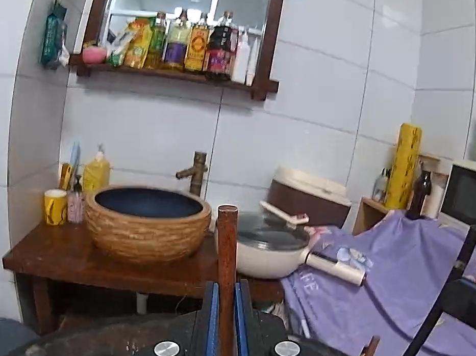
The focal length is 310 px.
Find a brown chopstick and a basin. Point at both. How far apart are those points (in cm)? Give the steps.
Brown chopstick: pixel (226, 299), depth ≈ 11.8 cm
Basin: pixel (147, 223), depth ≈ 75.7 cm
Difference across the image ≈ 20.0 cm
Depth difference = 75.7 - 11.8 = 63.9 cm
Total distance = √(difference across the image² + depth difference²) = √(20.0² + 63.9²) = 67.0 cm
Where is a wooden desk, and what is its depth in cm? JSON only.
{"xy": [106, 264], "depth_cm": 79.8}
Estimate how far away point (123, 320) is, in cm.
59.0
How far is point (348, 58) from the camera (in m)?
1.135
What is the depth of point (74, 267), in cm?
74.6
